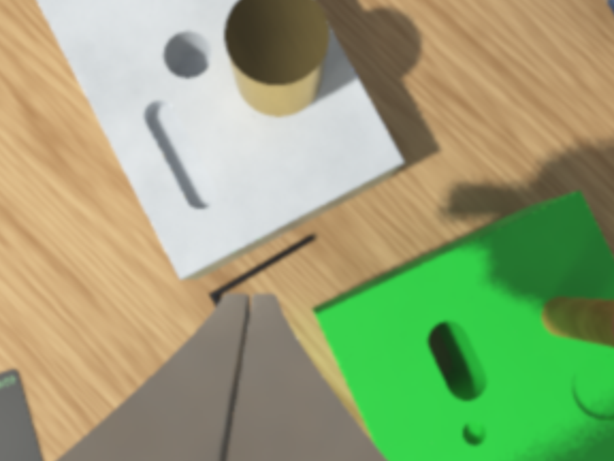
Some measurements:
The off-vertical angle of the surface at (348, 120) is 90 deg.
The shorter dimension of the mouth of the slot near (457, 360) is 18 millimeters.
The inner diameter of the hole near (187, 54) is 23 millimeters.
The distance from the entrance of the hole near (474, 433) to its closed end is 6 millimeters.
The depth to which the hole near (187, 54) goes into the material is 23 millimeters.
